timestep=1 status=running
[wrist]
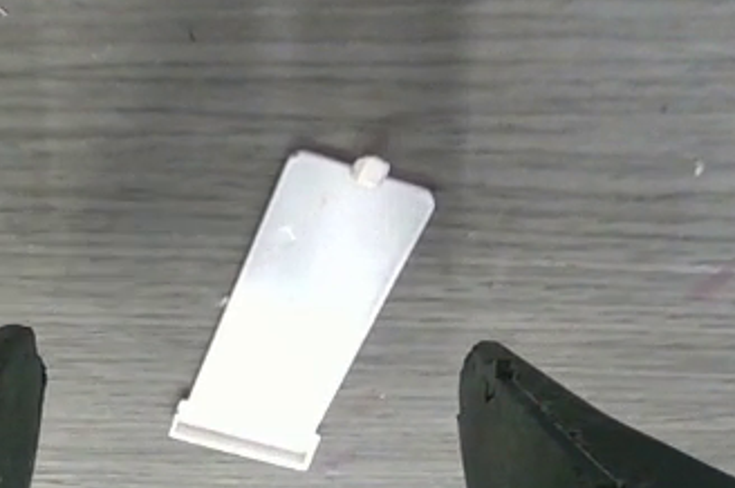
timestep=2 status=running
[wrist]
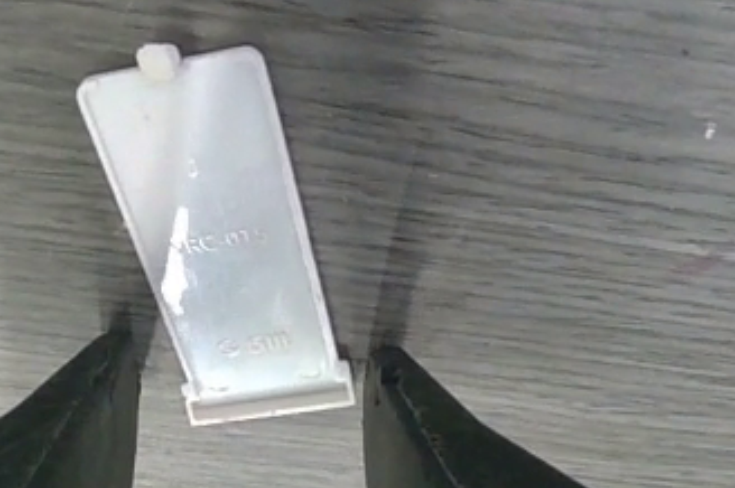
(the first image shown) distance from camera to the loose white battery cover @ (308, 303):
16 cm
